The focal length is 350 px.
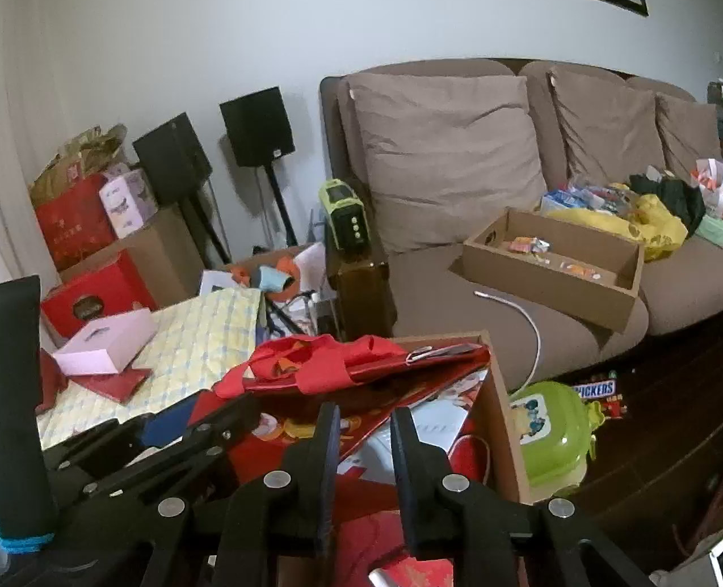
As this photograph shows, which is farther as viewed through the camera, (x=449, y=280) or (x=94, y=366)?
(x=449, y=280)

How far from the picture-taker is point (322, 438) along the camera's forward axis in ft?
0.312

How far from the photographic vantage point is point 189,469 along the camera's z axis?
0.105 metres

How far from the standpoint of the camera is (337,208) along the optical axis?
0.565m

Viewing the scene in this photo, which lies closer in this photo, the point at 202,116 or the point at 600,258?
the point at 600,258

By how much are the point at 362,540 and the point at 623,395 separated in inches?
36.31

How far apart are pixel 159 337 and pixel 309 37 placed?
3.394 ft

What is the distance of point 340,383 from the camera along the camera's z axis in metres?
0.147

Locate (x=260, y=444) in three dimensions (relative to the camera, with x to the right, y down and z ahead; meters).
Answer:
(-0.051, 0.075, 0.158)

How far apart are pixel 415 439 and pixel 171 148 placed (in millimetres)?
964

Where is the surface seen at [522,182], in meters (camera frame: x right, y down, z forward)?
(0.447, -0.316, 0.870)

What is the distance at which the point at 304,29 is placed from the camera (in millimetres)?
908

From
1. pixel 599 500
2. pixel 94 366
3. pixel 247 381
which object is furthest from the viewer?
pixel 599 500

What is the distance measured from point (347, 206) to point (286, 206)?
0.728 metres

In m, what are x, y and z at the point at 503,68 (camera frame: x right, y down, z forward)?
(0.457, -0.751, 0.907)

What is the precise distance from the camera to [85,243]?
74.3 cm

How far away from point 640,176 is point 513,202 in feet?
1.666

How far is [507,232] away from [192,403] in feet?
2.676

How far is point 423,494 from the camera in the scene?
2.85 inches

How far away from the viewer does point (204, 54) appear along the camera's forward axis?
886 mm

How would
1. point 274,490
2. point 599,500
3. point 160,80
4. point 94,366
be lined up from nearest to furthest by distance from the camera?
point 274,490
point 94,366
point 599,500
point 160,80

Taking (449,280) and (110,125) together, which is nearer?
(449,280)

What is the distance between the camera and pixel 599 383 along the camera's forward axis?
0.855m
